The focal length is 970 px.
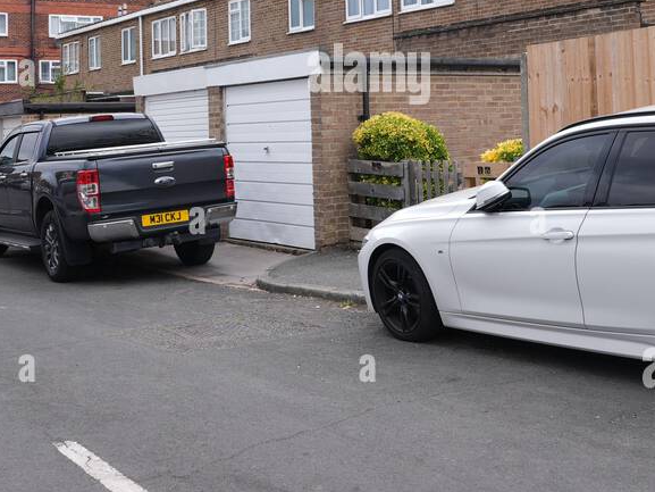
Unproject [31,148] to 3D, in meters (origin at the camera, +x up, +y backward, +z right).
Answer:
(1.23, -12.28, -3.70)

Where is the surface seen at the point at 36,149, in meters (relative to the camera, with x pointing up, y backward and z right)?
(1.19, -12.04, -3.56)

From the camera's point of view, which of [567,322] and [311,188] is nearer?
[567,322]

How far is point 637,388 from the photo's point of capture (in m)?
5.88

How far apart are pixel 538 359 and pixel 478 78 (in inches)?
303

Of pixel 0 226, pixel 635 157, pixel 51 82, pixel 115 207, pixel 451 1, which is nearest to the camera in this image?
pixel 635 157

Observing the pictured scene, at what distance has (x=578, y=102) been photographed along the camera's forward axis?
32.6 ft

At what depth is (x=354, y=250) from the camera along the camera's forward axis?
12.2 metres

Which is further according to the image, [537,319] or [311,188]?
[311,188]

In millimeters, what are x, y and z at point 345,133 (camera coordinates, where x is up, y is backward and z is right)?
(1434, -12348, 233)

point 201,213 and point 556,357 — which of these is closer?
point 556,357

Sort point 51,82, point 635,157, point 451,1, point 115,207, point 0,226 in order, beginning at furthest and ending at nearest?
point 51,82 > point 451,1 > point 0,226 > point 115,207 > point 635,157

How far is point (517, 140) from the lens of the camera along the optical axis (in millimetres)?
14116

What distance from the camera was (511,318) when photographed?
6.45 meters

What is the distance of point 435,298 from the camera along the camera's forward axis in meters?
7.07

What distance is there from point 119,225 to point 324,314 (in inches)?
120

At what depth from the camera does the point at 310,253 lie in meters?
12.2

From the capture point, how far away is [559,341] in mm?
6179

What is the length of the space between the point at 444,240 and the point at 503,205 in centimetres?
57

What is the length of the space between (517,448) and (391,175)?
7.06 meters

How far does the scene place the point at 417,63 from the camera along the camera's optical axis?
42.0 feet

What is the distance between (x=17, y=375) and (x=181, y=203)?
4.53 m

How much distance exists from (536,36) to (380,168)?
9644 mm
